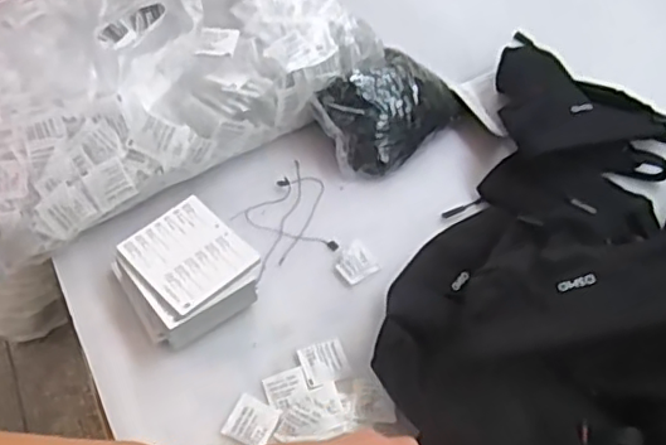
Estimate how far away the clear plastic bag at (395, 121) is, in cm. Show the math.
Opposite edges: (339, 163), (444, 83)
True size: about 13.9 cm
Size in the image = sqrt((444 - 339)^2 + (163 - 83)^2) = 132 px
Focal length: about 720 px
Depth = focal length * true size / size in the image = 720 * 13.9 / 132 = 75.8 cm
